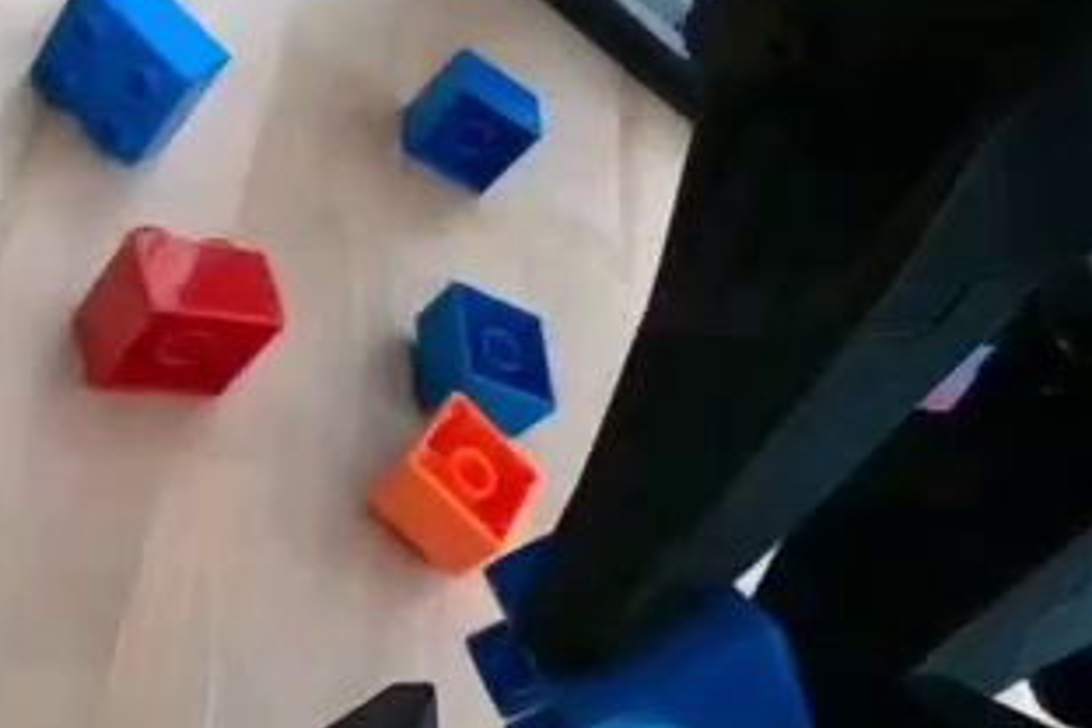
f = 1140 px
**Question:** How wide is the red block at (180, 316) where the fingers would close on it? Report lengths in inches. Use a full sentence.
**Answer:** From the image, the width of the red block at (180, 316) is estimated at 1.6 in.

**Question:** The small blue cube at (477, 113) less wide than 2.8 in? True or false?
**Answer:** true

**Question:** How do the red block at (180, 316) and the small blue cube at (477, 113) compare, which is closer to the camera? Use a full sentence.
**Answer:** Between the red block at (180, 316) and the small blue cube at (477, 113), the one that comes first in depth is the red block.

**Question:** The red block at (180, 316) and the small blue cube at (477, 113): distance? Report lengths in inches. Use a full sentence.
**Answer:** The real-world distance between the red block at (180, 316) and the small blue cube at (477, 113) is approximately 5.9 in.

